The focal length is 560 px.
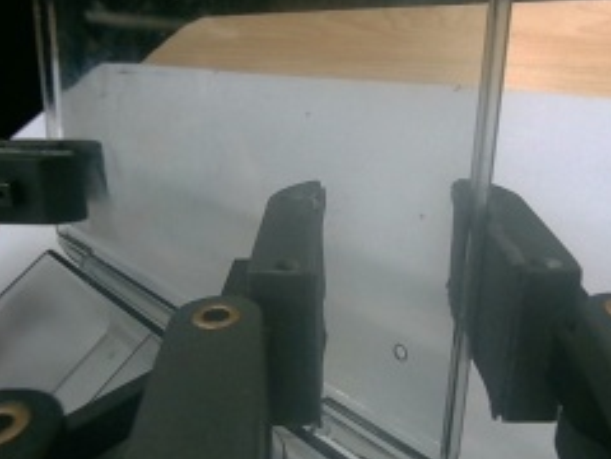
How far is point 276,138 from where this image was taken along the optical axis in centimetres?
11.6

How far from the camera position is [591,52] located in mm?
252

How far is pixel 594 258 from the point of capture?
0.156m

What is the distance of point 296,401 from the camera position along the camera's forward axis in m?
0.079

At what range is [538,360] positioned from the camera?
0.251 feet

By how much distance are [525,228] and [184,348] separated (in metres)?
0.054

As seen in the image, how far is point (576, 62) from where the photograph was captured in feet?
0.827

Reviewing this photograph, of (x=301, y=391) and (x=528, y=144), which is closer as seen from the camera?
(x=301, y=391)

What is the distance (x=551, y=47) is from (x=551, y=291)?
0.780 feet

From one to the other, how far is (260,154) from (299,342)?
2.20 inches

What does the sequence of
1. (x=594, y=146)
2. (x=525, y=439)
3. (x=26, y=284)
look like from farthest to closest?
(x=26, y=284), (x=594, y=146), (x=525, y=439)

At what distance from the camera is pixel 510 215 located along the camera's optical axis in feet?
0.289

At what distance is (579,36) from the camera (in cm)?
26.4

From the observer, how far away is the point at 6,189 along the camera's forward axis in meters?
0.188

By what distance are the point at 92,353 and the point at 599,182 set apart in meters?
0.205

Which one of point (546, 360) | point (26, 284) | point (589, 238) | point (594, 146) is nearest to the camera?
point (546, 360)

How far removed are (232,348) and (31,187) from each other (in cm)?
15.0

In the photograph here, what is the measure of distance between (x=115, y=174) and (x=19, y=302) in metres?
0.069

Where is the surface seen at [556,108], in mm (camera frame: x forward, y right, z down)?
(206, 97, -47)

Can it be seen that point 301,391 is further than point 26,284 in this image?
No

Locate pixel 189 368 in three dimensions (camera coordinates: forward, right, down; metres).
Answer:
(0.062, -0.013, 0.015)

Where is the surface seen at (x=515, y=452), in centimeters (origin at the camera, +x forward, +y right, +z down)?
(13.1, 5.2, 5.5)

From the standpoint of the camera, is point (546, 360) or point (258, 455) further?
point (546, 360)
